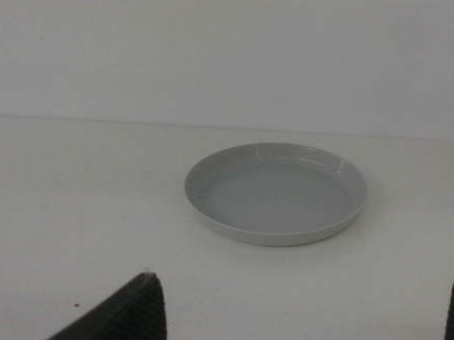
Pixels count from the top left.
I need to center on the grey bowl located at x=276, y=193. Shift left or right?
Answer:
left
